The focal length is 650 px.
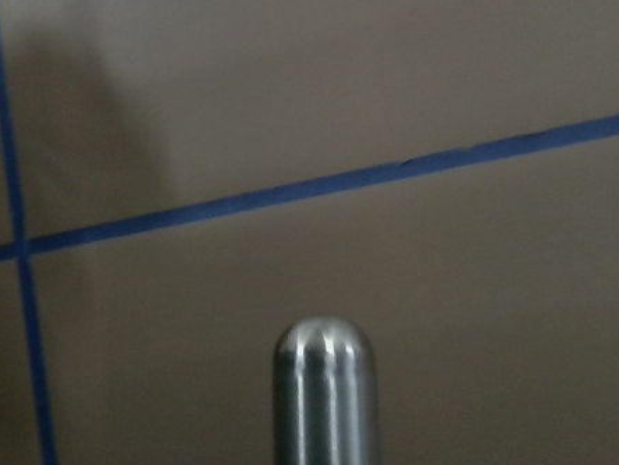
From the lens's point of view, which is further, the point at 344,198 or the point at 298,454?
the point at 344,198

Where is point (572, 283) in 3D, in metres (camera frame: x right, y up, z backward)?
(0.124, -0.024, -0.312)

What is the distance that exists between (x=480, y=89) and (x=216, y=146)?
144 millimetres

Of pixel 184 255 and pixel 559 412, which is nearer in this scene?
pixel 559 412

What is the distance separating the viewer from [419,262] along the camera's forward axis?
1.082 feet

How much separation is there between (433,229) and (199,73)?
15.7 centimetres

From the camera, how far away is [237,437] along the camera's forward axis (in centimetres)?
34.9

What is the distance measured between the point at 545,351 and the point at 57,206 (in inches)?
11.06

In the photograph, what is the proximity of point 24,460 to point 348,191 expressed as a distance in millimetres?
247

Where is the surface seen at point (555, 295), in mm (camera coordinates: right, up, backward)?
(117, -30, -314)

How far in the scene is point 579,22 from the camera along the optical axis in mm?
316

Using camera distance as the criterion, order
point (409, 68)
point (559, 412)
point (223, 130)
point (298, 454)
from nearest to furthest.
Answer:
point (298, 454)
point (559, 412)
point (409, 68)
point (223, 130)

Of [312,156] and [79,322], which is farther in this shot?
[79,322]

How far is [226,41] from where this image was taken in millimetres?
360

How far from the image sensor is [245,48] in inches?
14.08

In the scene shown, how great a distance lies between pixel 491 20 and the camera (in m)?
0.326

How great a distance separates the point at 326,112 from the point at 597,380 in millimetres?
185

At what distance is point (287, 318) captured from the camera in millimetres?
346

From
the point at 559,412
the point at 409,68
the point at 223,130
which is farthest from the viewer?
the point at 223,130

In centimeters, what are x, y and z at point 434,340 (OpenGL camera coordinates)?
(6.2, -5.3, -32.7)

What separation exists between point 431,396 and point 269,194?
13.3 cm

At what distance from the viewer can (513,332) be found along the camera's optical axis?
31.8 cm

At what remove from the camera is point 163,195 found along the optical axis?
36.6 centimetres
